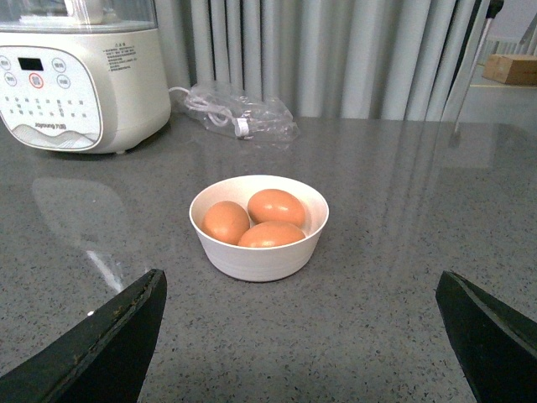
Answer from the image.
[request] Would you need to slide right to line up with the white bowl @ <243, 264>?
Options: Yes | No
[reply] No
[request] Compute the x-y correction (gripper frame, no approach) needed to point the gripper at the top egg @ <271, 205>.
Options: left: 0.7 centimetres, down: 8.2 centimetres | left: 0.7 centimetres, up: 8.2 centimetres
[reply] left: 0.7 centimetres, down: 8.2 centimetres
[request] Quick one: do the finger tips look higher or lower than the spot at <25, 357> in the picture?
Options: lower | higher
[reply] higher
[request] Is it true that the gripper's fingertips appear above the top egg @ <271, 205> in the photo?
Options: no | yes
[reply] no
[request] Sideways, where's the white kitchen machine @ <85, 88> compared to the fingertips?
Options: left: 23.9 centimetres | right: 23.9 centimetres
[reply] left: 23.9 centimetres
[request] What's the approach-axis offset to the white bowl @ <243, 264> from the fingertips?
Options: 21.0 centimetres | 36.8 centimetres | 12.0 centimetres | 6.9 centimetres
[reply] 12.0 centimetres
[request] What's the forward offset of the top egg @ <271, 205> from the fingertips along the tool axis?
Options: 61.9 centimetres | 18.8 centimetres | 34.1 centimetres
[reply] 18.8 centimetres
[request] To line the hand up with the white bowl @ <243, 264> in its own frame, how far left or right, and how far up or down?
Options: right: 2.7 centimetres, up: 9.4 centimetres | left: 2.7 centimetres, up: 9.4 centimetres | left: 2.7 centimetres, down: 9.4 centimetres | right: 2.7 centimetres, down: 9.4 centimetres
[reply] left: 2.7 centimetres, down: 9.4 centimetres
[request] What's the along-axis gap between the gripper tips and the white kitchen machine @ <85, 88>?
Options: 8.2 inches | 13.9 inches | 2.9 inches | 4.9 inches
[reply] 13.9 inches
